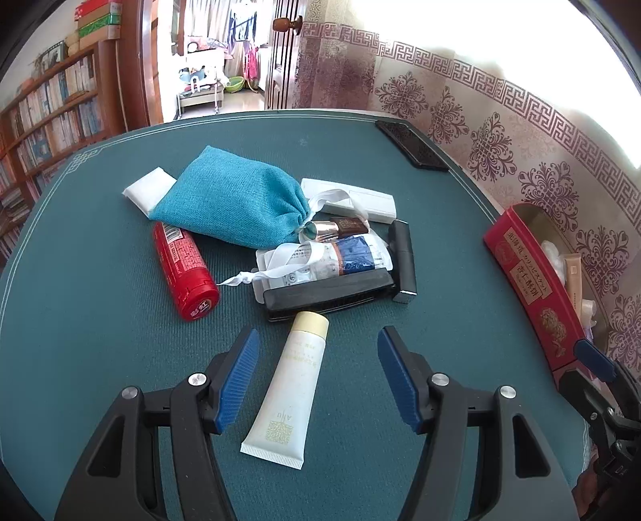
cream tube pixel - column 289, row 386
